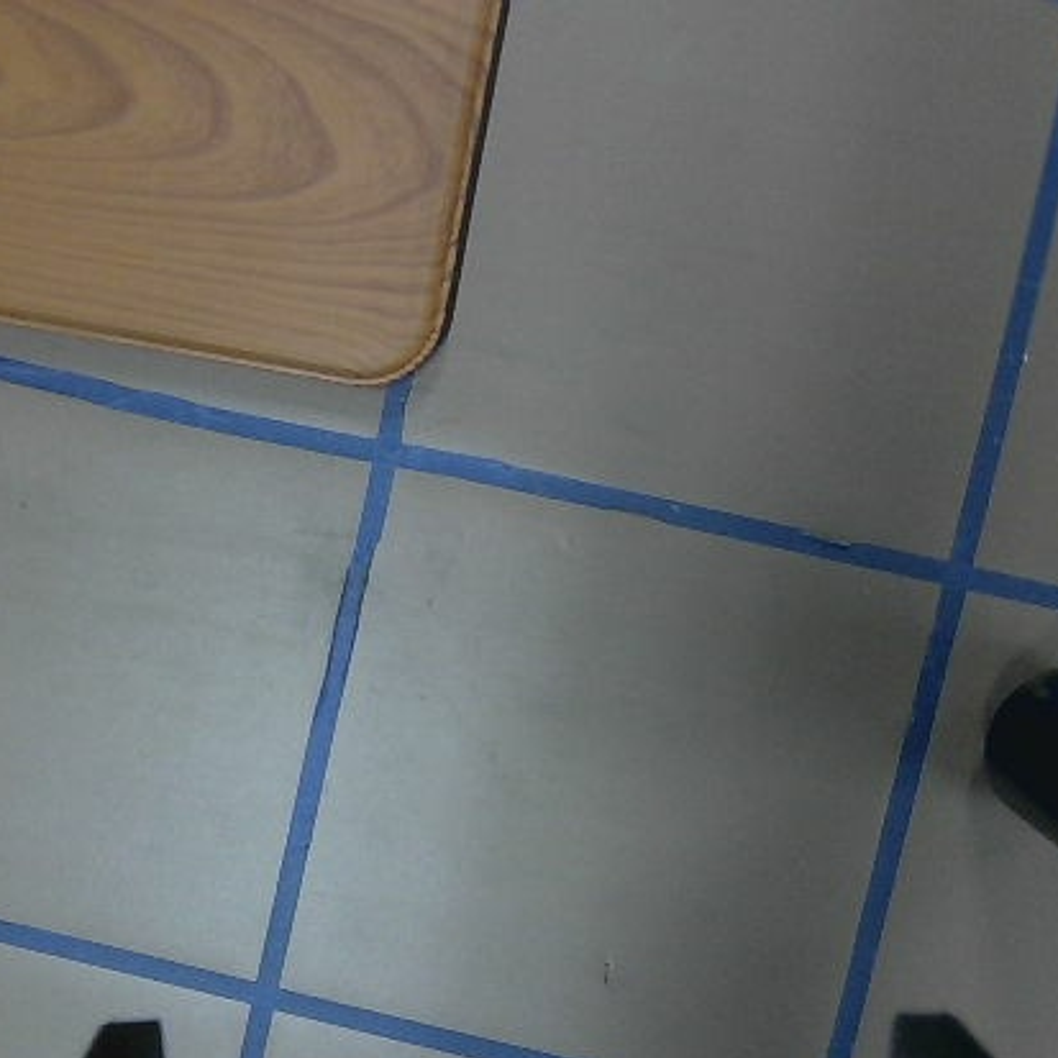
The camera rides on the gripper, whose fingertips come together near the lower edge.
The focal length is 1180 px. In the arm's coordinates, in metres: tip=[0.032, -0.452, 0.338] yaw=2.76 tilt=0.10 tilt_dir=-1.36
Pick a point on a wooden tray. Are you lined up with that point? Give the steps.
Wooden tray: pixel (206, 178)
Going straight down, the gripper lands at: (504, 738)
Gap right in the image ≈ -0.122 m
Gap up in the image ≈ 0.238 m
Image right, in the arm's axes = (cos(yaw), sin(yaw)) = (cos(2.76), sin(2.76)) = (-0.928, 0.372)
Image up, in the arm's axes = (-sin(yaw), cos(yaw)) = (-0.372, -0.928)
Move = gap right * image right + gap up * image up = -0.122 * (-0.928, 0.372) + 0.238 * (-0.372, -0.928) = (0.025, -0.266) m
Target = tip + move = (0.032, -0.452) + (0.025, -0.266) = (0.057, -0.718) m
Length of the move = sqrt(0.025^2 + (-0.266)^2) = 0.267 m
Lined up (within 0.02 m)? 0.267 >= 0.02, so no
